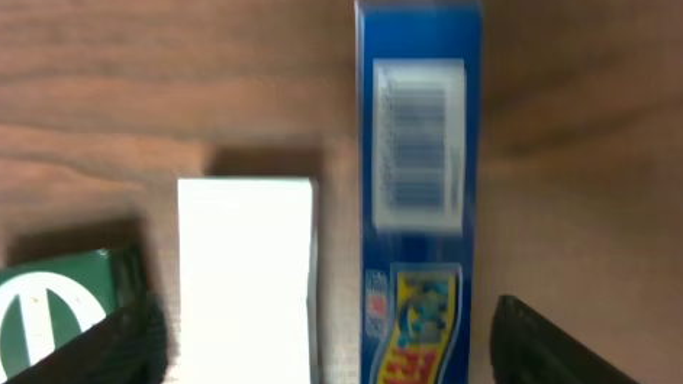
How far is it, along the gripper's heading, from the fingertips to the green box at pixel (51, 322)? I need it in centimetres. ~6.5 cm
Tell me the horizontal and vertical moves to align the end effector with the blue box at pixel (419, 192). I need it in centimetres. 1.9 cm right and 2.5 cm up
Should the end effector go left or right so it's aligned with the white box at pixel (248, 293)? Left
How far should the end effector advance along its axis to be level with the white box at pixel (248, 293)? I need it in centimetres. ~6.6 cm
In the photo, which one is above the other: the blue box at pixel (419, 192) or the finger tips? The blue box at pixel (419, 192)
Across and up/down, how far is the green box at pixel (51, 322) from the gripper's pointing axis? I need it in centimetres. 10.7 cm left and 6.1 cm down
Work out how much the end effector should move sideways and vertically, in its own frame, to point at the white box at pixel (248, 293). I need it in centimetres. 3.0 cm left and 4.6 cm down
